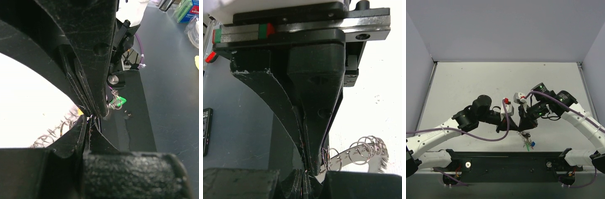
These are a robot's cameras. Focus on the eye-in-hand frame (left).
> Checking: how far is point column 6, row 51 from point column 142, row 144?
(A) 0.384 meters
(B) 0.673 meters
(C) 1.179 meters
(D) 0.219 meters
A
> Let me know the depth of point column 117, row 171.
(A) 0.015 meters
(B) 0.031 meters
B
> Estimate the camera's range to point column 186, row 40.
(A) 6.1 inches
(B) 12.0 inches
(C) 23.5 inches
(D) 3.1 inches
C
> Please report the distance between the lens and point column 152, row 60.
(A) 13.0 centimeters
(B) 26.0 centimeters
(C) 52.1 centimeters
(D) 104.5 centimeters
C
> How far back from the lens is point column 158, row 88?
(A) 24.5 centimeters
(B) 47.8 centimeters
B
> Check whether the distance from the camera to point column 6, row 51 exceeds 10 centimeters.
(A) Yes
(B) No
B
